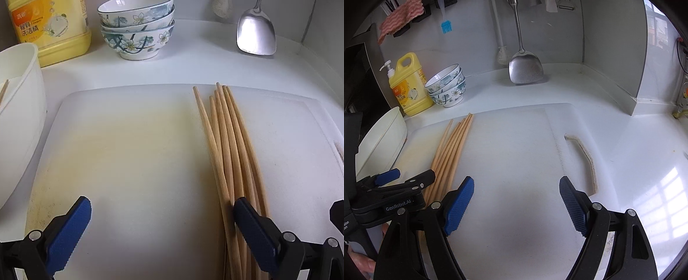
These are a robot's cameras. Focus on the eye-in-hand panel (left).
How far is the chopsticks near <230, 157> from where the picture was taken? It's 5.6 inches away.
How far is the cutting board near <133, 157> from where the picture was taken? It's 5.7 inches away.
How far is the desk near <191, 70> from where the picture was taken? It's 10.0 inches away.
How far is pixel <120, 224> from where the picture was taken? It's 4.4 inches away.
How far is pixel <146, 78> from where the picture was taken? It's 9.3 inches away.
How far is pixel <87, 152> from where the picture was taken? It's 5.7 inches away.
